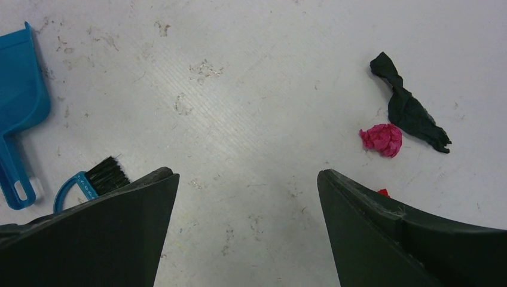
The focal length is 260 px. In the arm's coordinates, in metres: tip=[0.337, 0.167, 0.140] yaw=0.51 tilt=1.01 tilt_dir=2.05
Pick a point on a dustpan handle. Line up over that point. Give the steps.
Dustpan handle: pixel (13, 173)
Where the gripper would land: (240, 176)
Error right in the image ≈ -0.227 m
Error up in the image ≈ 0.002 m
Image right, in the arm's axes = (cos(yaw), sin(yaw)) = (cos(0.51), sin(0.51)) = (0.873, 0.488)
Image up, in the arm's axes = (-sin(yaw), cos(yaw)) = (-0.488, 0.873)
Move = error right × image right + error up × image up = -0.227 × (0.873, 0.488) + 0.002 × (-0.488, 0.873) = (-0.199, -0.109) m
New position = tip + move = (0.337, 0.167) + (-0.199, -0.109) = (0.138, 0.058) m
Distance to move = √((-0.199)² + (-0.109)²) = 0.227 m
Lined up before moving (within 0.02 m)? 0.227 ≥ 0.02, so no
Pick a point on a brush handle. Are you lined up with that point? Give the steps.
Brush handle: pixel (78, 179)
Where the gripper would land: (240, 176)
Error right in the image ≈ -0.169 m
Error up in the image ≈ -0.004 m
Image right, in the arm's axes = (cos(yaw), sin(yaw)) = (cos(0.51), sin(0.51)) = (0.873, 0.488)
Image up, in the arm's axes = (-sin(yaw), cos(yaw)) = (-0.488, 0.873)
Move = error right × image right + error up × image up = -0.169 × (0.873, 0.488) + (-0.004) × (-0.488, 0.873) = (-0.146, -0.086) m
New position = tip + move = (0.337, 0.167) + (-0.146, -0.086) = (0.191, 0.081) m
Distance to move = √((-0.146)² + (-0.086)²) = 0.169 m
Lined up (within 0.02 m)? 0.169 ≥ 0.02, so no
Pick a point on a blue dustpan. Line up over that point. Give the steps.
Blue dustpan: pixel (25, 104)
Where the gripper would land: (240, 176)
Error right in the image ≈ -0.230 m
Error up in the image ≈ 0.074 m
Image right, in the arm's axes = (cos(yaw), sin(yaw)) = (cos(0.51), sin(0.51)) = (0.873, 0.488)
Image up, in the arm's axes = (-sin(yaw), cos(yaw)) = (-0.488, 0.873)
Move = error right × image right + error up × image up = -0.230 × (0.873, 0.488) + 0.074 × (-0.488, 0.873) = (-0.237, -0.048) m
New position = tip + move = (0.337, 0.167) + (-0.237, -0.048) = (0.100, 0.119) m
Distance to move = √((-0.237)² + (-0.048)²) = 0.242 m
Lined up before moving (within 0.02 m)? 0.242 ≥ 0.02, so no
